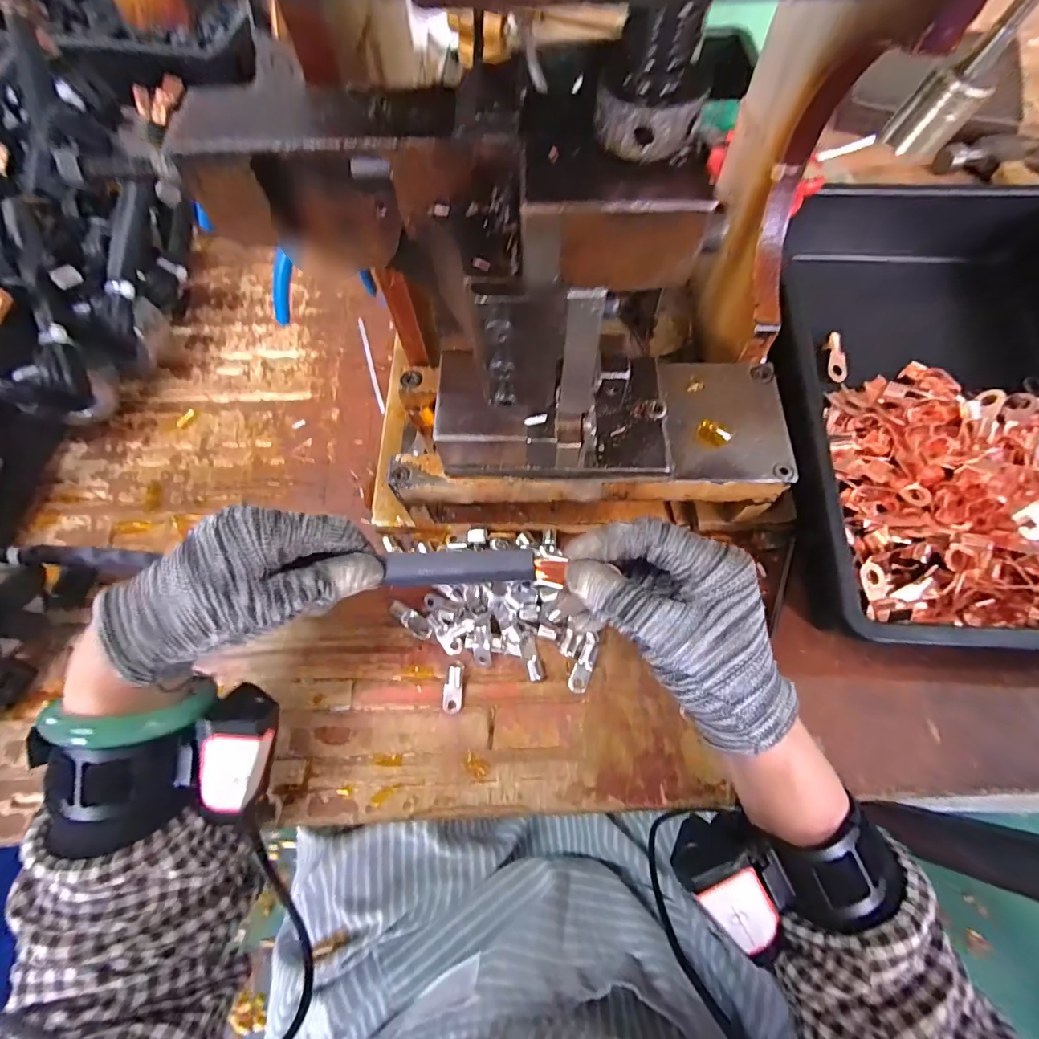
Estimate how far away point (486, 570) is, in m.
0.245
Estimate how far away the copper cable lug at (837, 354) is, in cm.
39.5
